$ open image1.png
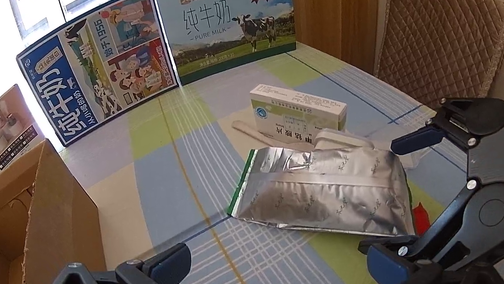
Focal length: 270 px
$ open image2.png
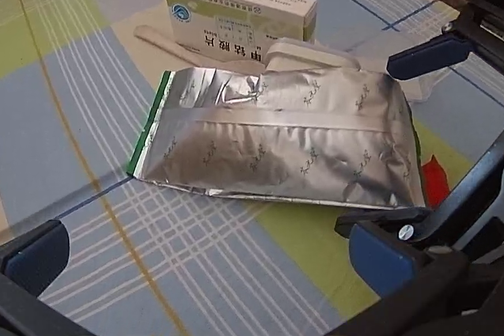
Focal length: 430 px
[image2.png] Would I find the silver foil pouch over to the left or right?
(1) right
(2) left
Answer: (1) right
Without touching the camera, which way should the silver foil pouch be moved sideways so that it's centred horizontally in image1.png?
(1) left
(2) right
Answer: (1) left
